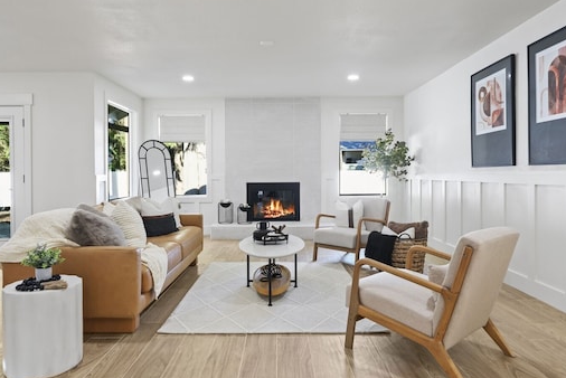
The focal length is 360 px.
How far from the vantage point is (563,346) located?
2540 millimetres

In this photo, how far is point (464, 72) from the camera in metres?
4.65

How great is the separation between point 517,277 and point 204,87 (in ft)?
16.7

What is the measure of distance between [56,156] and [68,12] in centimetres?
255

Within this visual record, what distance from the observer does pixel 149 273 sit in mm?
2855

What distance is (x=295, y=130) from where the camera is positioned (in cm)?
693

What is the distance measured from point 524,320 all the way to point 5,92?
6.71 metres

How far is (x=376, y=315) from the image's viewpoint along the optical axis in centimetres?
234

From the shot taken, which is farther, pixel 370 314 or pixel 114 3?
pixel 114 3

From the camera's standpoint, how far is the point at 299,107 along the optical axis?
22.7 ft

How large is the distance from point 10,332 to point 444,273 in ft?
8.35

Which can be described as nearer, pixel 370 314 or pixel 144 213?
pixel 370 314

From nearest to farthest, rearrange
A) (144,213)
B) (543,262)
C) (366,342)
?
1. (366,342)
2. (543,262)
3. (144,213)

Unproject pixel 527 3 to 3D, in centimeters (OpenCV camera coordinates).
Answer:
(208, -158, 311)

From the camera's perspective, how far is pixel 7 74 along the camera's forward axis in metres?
5.06

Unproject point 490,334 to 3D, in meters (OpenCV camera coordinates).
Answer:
(1.36, 0.95, 2.43)

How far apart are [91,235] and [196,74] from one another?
3187 mm

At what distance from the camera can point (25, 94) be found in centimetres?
505

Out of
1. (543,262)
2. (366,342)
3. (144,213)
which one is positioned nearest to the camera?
(366,342)

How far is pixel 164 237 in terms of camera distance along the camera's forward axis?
4.05m

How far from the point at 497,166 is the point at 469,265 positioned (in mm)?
2473

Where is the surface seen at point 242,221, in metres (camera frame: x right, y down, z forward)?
(-0.77, 0.61, 6.78)

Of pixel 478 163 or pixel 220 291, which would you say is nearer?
pixel 220 291
